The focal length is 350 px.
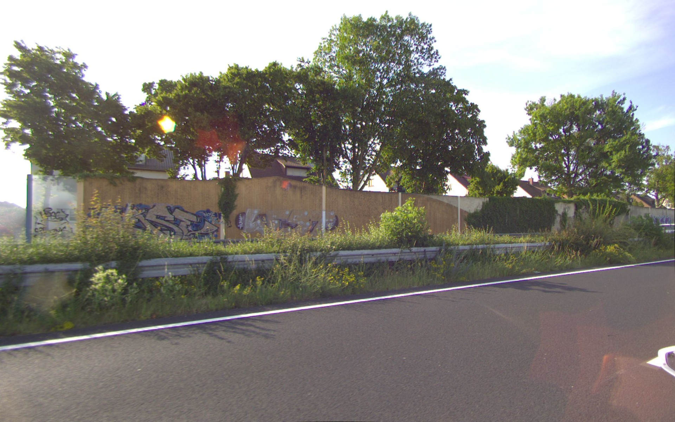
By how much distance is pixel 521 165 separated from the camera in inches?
1863

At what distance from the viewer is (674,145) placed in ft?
185

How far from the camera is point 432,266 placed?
8534mm

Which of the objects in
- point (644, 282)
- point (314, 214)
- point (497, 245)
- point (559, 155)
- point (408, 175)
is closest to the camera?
point (644, 282)

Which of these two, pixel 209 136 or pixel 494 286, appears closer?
pixel 494 286

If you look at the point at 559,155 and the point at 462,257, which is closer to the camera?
the point at 462,257

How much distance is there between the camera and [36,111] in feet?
50.6

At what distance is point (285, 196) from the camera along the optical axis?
20005mm

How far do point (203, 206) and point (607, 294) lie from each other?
16.6 metres

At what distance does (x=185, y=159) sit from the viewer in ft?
70.6

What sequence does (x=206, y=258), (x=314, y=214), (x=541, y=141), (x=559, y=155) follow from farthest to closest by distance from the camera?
(x=541, y=141) > (x=559, y=155) > (x=314, y=214) > (x=206, y=258)

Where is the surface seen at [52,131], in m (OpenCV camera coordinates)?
(-13.67, -3.74, 16.44)

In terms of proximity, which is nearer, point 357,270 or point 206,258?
point 206,258

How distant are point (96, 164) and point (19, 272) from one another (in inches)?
593

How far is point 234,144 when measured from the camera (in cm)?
2326

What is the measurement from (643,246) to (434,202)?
13.1 metres

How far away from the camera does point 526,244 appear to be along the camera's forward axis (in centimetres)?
1122

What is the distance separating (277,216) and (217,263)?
13532 millimetres

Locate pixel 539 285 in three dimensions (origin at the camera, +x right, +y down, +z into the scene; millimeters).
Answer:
(4190, 1457, 7269)

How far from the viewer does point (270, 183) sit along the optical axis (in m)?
19.5

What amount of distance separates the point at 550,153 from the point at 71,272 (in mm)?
53109

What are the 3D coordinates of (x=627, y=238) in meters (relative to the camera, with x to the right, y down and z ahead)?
(10.79, 0.91, 13.02)

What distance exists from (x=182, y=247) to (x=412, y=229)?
18.2ft
